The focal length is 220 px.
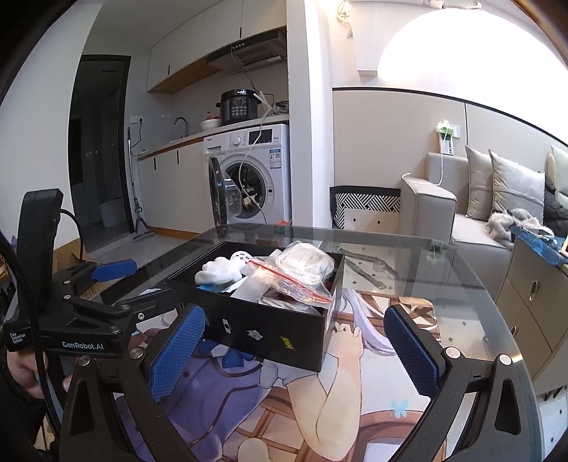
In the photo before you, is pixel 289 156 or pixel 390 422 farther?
pixel 289 156

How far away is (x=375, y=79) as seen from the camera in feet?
3.982

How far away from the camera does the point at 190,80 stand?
164.7cm

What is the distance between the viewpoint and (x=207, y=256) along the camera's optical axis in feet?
0.900

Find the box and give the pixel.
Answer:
[270, 330]

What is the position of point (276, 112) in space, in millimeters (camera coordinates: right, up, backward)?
(-114, 826, -1167)

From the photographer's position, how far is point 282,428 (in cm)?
13.0

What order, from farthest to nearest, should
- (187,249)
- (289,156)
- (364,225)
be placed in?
(364,225) > (289,156) > (187,249)

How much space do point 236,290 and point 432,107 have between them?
5.664ft

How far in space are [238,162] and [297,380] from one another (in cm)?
126.7

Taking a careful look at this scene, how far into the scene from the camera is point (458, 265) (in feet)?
1.199

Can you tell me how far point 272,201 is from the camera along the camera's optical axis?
4.077 feet

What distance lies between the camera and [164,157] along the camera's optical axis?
5.224ft

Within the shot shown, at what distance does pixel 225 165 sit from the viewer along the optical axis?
4.133 feet

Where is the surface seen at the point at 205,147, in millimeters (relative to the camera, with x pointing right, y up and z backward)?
(-600, 665, -1272)

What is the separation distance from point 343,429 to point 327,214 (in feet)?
4.826

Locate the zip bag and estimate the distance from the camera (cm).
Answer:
(294, 276), 18.5 cm

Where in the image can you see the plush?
[219,269]

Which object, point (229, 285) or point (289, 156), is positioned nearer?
point (229, 285)

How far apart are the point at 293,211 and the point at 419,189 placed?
2.324ft
